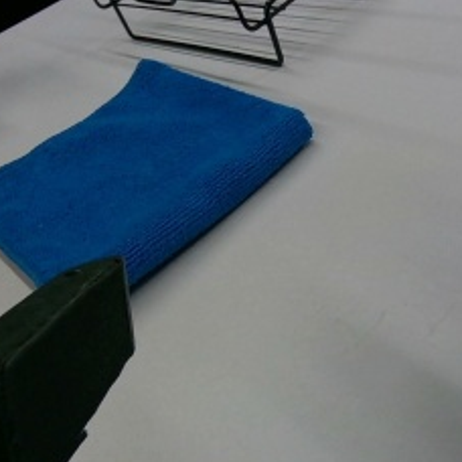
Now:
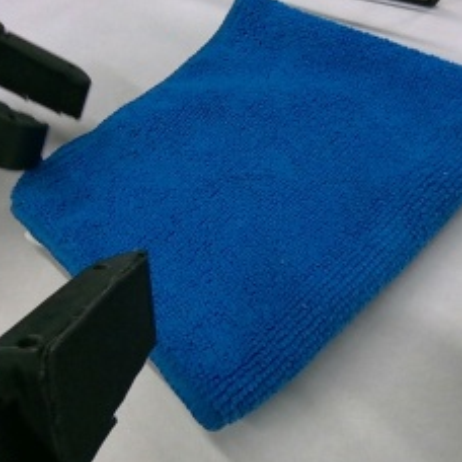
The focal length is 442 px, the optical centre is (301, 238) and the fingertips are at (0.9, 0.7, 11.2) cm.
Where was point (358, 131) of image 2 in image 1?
[198, 144]
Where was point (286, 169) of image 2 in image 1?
[148, 170]
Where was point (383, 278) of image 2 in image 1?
[185, 226]
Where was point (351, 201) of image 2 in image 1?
[180, 185]
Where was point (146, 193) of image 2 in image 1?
[56, 191]
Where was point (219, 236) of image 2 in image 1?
[97, 212]
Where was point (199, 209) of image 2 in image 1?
[88, 198]
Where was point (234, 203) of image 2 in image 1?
[110, 193]
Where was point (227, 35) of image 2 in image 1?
[131, 89]
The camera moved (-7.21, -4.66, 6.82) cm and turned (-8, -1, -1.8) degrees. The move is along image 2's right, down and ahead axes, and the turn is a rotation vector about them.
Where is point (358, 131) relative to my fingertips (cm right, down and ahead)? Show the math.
In image 1: (198, 144)
Lens distortion: small
Corrected for the turn = (198, 144) rotated by (8, 1, 1.8) degrees = (206, 74)
Shift in x = 206 - 358 = -152 px
Pixels from centre = 206 - 301 = -95 px
Depth = (focal length * move right - pixels from centre * move ahead) / shift = (442 * (-7.21) - (-95) * 6.82) / (-152) = (-3186.82 - (-647.9)) / (-152) = -2538.92 / (-152) = 16.7 cm
Right of the camera = (x - centre x) * depth / focal length = (358 - 301) * 16.7 / 442 = 2.2 cm
Down from the camera = (y - centre y) * depth / focal length = (131 - 238) * 16.7 / 442 = -4.0 cm
From the fingertips = (right, down, depth) - fingertips = (2.2, -4.0, 16.7) - (0.9, 0.7, 11.2) = (1.3, -4.7, 5.5) cm
Between the fingers? no
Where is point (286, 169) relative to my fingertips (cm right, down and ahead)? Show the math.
In image 1: (148, 170)
Lens distortion: small
Corrected for the turn = (148, 170) rotated by (8, 1, 1.8) degrees = (155, 101)
Shift in x = 155 - 286 = -131 px
Pixels from centre = 155 - 301 = -146 px
Depth = (focal length * move right - pixels from centre * move ahead) / shift = (442 * (-7.21) - (-146) * 6.82) / (-131) = (-3186.82 - (-995.72)) / (-131) = -2191.1 / (-131) = 16.7 cm
Right of the camera = (x - centre x) * depth / focal length = (286 - 301) * 16.7 / 442 = -0.6 cm
Down from the camera = (y - centre y) * depth / focal length = (169 - 238) * 16.7 / 442 = -2.6 cm
From the fingertips = (right, down, depth) - fingertips = (-0.6, -2.6, 16.7) - (0.9, 0.7, 11.2) = (-1.5, -3.3, 5.5) cm
Between the fingers? no
